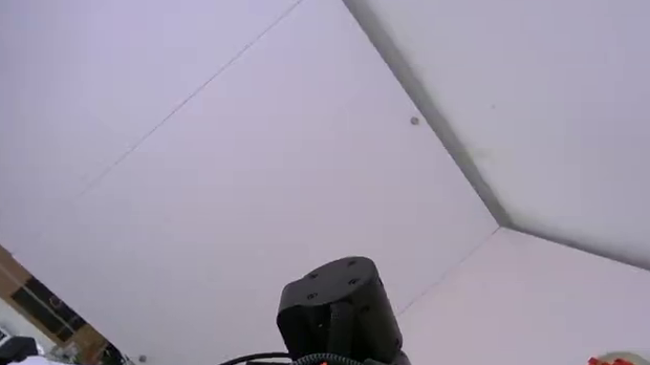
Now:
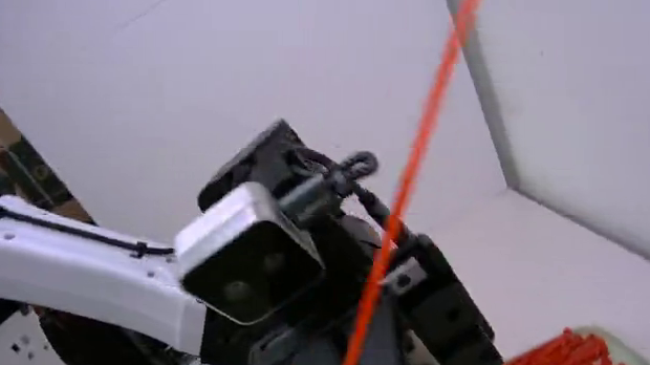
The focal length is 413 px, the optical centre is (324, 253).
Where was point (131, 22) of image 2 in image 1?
[121, 160]
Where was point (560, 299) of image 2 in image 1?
[577, 328]
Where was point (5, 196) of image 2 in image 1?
[28, 358]
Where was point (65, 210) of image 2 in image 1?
[83, 334]
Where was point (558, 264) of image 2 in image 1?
[566, 293]
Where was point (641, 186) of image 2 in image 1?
[619, 204]
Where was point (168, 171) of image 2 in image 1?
[174, 283]
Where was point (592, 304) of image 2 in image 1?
[610, 327]
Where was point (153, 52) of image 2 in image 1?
[144, 181]
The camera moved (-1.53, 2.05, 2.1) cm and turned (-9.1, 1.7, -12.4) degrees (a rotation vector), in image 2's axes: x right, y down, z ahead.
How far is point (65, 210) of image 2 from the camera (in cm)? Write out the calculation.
Same point in image 1: (83, 334)
Lens distortion: small
With the camera's turn undone = (83, 334) rotated by (9.1, -1.7, 12.4) degrees = (64, 214)
Shift in y = 214 − 210 = 4 px, too small to triangulate
Estimated depth ≈ 257.7 cm
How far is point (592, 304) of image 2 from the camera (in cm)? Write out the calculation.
Same point in image 1: (610, 327)
Lens distortion: small
With the camera's turn undone = (610, 327) rotated by (9.1, -1.7, 12.4) degrees = (571, 316)
Shift in x = 571 − 592 = -21 px
Pixels from centre = 571 − 324 = 247 px
Depth = (focal length × move right − pixels from centre × move ahead) ÷ shift = (413 × (-1.53) − 247 × 2.1) ÷ (-21) = (-631.89 − 518.7) ÷ (-21) = -1150.59 ÷ (-21) = 54.8 cm
